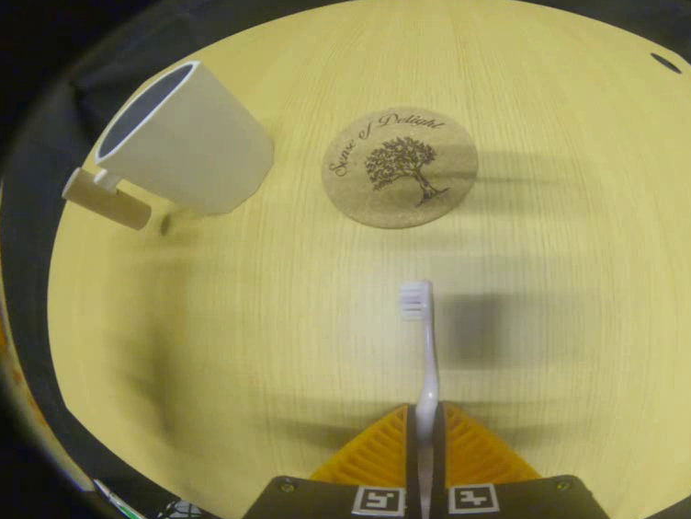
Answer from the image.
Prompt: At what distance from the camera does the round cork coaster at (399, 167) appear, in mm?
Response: roughly 168 mm

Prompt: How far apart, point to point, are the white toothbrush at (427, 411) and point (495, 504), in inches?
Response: roughly 3.2 in

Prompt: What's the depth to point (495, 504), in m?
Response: roughly 0.045 m

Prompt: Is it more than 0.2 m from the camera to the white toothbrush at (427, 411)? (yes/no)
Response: no

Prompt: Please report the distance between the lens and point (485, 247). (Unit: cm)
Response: roughly 14.7 cm

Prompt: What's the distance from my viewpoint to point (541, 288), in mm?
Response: roughly 134 mm

